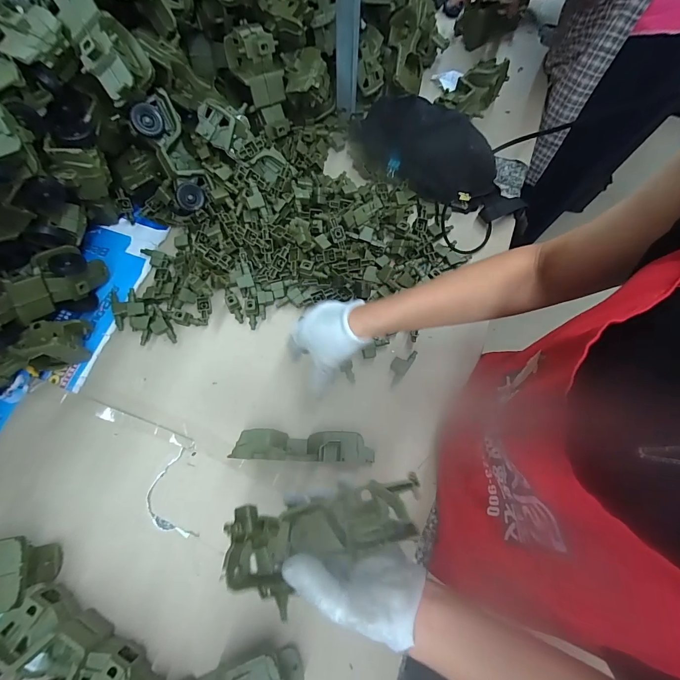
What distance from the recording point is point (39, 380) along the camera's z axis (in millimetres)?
532

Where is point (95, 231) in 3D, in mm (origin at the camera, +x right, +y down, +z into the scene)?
(-424, -188, 612)

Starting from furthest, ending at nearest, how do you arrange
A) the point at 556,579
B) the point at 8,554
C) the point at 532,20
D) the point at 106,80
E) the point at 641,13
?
the point at 532,20 > the point at 641,13 > the point at 106,80 > the point at 8,554 > the point at 556,579

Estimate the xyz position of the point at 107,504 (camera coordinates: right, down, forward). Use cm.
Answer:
(-31.9, 22.6, 48.5)

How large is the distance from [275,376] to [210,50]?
568 mm

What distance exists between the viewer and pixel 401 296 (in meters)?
0.410

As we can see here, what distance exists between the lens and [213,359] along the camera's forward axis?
55.3 cm

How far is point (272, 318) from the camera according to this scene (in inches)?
22.64

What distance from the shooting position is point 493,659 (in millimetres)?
278

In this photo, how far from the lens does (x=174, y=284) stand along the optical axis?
0.575 m

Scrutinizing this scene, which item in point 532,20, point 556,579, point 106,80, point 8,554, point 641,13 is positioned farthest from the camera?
point 532,20

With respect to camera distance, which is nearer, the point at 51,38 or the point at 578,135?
the point at 51,38

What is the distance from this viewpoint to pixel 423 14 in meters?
0.658

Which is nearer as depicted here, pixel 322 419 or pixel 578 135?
pixel 322 419

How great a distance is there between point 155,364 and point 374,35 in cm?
73.9

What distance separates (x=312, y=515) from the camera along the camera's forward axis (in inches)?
12.95

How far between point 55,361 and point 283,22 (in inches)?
24.65

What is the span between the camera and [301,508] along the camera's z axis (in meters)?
0.332

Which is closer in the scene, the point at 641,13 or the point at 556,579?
the point at 556,579

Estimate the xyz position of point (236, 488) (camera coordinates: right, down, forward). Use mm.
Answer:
(-145, 208, 496)

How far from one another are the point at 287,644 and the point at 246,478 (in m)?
0.202

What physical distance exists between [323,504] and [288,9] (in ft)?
2.304

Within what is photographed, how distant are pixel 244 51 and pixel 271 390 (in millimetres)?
518
